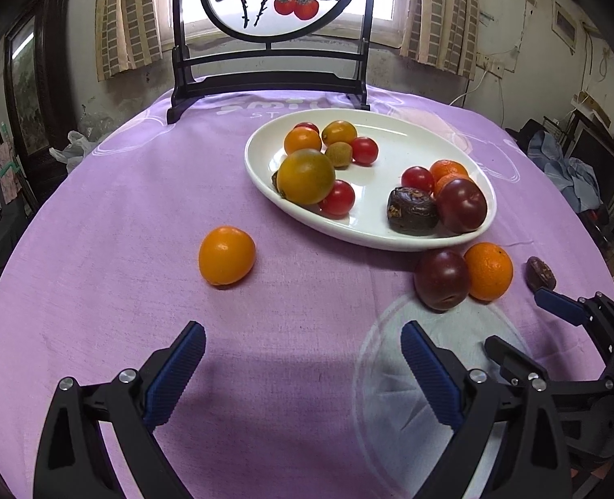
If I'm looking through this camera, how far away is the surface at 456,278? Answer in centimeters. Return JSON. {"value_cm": 13.3}
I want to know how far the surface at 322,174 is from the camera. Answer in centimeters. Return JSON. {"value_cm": 15.6}
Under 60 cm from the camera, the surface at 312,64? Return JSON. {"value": false}
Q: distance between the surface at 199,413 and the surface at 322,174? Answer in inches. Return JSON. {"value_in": 6.3}
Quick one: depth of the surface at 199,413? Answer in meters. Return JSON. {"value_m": 0.103}
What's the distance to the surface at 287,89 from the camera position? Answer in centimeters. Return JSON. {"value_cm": 39.5}
